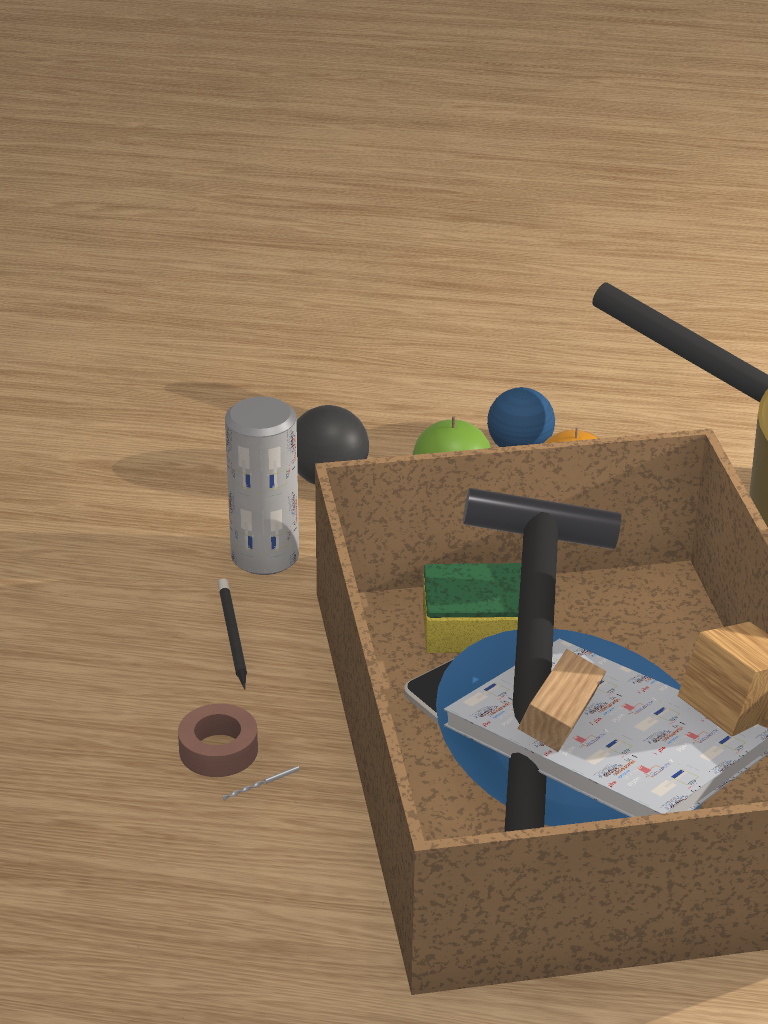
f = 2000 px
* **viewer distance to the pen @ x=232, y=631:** 1.47 m.
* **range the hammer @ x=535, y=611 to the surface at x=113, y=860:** 0.33 m.
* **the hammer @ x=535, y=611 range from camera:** 1.36 m.
